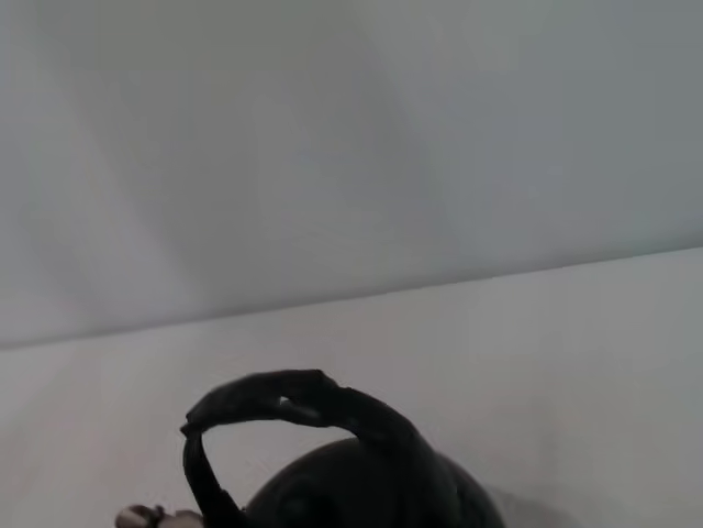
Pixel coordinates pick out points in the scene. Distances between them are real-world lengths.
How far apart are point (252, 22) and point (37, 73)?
206 millimetres

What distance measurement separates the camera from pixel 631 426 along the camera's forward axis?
1.171 feet

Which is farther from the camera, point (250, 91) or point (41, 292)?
point (41, 292)

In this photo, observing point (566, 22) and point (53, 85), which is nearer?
point (566, 22)

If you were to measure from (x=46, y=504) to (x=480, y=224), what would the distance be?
1.307 feet

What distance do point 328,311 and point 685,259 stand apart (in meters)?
0.277

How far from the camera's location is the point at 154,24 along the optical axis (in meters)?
0.480

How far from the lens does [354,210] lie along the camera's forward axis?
53.1cm

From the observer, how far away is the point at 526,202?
480 mm

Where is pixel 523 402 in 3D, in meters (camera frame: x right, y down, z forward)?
(0.099, 0.082, 0.401)

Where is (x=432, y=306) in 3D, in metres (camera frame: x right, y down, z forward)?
(0.057, 0.032, 0.516)

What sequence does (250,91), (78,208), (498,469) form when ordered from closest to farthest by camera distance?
1. (498,469)
2. (250,91)
3. (78,208)

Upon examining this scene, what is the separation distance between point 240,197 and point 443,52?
218 millimetres

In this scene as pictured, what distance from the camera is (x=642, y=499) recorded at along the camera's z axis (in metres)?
0.321

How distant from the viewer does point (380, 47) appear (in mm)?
438

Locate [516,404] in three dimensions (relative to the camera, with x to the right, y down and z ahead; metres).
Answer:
(0.095, 0.083, 0.402)

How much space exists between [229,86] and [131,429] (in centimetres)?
29.0

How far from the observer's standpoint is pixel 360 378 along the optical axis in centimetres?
48.2

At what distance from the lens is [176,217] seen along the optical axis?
0.597m

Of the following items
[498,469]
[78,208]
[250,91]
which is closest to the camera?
[498,469]

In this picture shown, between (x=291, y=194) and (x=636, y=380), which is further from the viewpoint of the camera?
(x=291, y=194)

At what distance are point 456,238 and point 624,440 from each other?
211 millimetres

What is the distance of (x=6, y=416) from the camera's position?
672 mm
